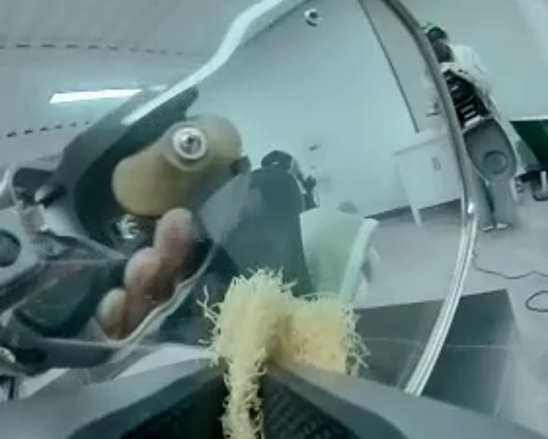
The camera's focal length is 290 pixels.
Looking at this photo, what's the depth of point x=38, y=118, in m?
Approximately 3.076 meters
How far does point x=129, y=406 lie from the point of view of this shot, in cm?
Approximately 6.7 centimeters
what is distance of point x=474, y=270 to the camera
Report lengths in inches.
Approximately 63.6 inches
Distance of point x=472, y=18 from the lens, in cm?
Approximately 235.4 centimeters
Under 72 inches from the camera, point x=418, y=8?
No
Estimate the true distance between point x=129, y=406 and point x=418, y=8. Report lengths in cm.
Approximately 372.8 centimeters
